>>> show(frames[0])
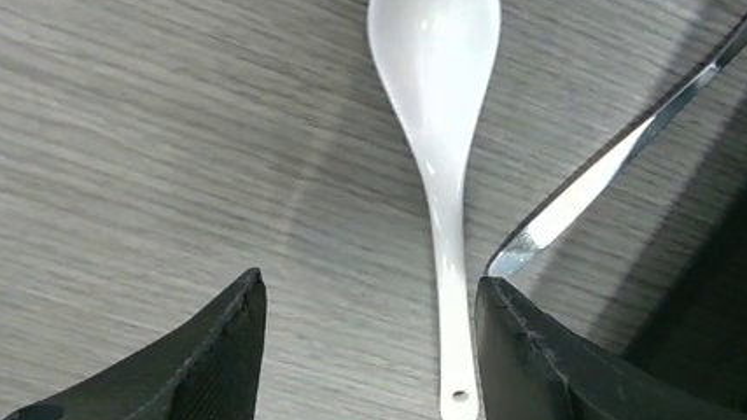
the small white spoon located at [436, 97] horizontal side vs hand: right
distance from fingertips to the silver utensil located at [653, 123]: 7cm
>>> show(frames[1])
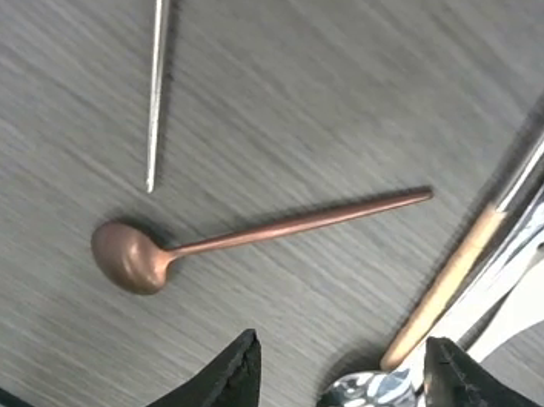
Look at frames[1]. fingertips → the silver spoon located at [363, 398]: 10cm
